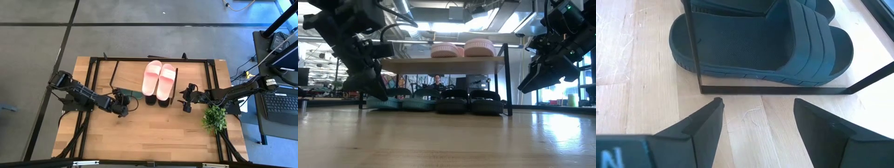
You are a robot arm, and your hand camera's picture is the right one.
Operator: Is the gripper lined up with the outer black slide at pixel (x=773, y=42) to within 2 centimetres? Answer yes or no.
Robot: No.
Operator: how far in front of the tool tip is the outer black slide at pixel (x=773, y=42), along the approach
Robot: About 11.9 centimetres.
